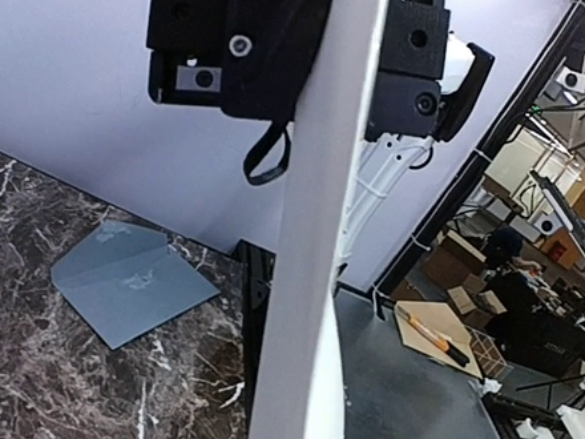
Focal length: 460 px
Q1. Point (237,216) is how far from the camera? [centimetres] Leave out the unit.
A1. 78.8

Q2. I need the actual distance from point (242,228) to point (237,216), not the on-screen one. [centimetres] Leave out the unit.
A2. 2.5

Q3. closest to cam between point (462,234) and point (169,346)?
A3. point (169,346)

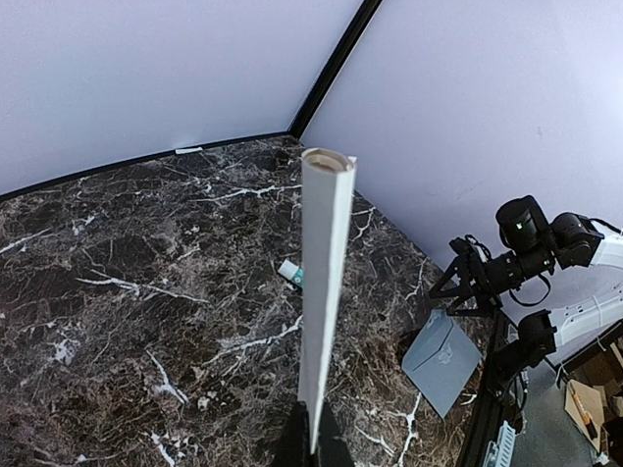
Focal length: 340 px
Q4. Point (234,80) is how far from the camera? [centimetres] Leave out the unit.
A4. 60.7

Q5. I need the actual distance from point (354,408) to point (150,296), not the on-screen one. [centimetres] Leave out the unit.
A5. 29.4

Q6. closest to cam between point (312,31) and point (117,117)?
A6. point (117,117)

